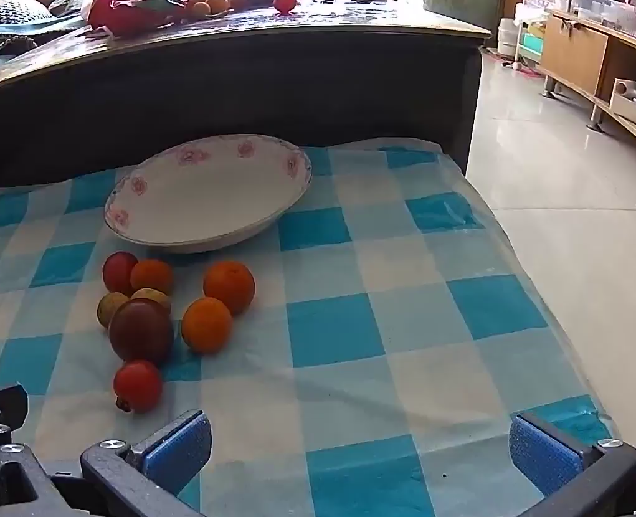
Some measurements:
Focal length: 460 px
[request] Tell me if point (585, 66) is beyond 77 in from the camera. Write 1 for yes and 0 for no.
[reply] 0
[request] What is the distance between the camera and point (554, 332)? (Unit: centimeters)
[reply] 27.2 cm
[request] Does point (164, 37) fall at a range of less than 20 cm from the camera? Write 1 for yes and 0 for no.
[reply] 0
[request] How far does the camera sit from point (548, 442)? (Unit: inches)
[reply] 3.6 in
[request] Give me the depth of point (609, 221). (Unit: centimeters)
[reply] 91.9 cm
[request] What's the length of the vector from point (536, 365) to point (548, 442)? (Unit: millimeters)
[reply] 180 mm
